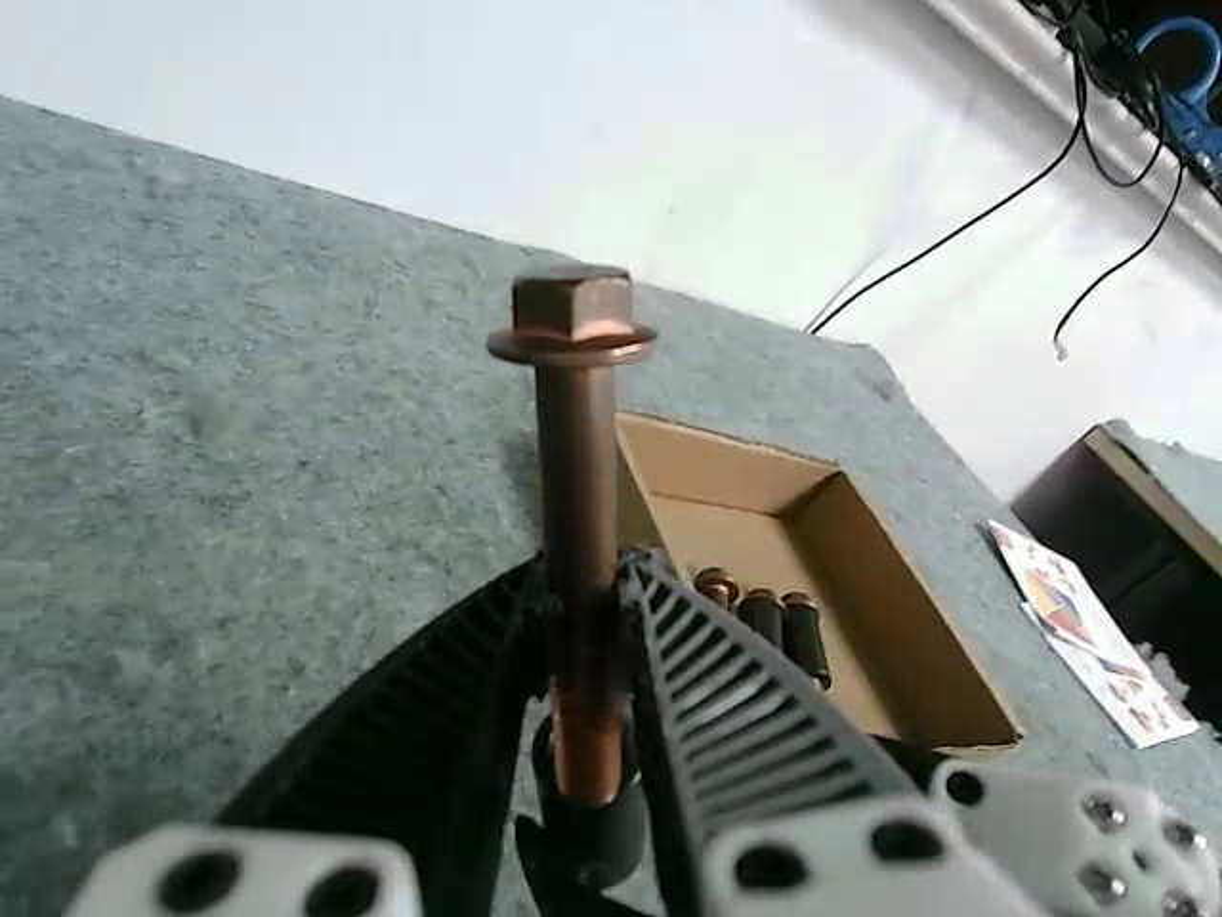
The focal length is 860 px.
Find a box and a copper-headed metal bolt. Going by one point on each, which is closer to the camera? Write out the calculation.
Box: pixel (757, 511), depth: about 44.1 cm
Copper-headed metal bolt: pixel (718, 581), depth: about 35.0 cm
Depths: 35.0 < 44.1
Closer to the camera: copper-headed metal bolt
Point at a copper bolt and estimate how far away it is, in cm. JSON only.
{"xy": [575, 333], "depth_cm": 10.4}
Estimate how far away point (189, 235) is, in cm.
35.8
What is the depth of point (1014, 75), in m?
0.61
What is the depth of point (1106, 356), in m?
1.00
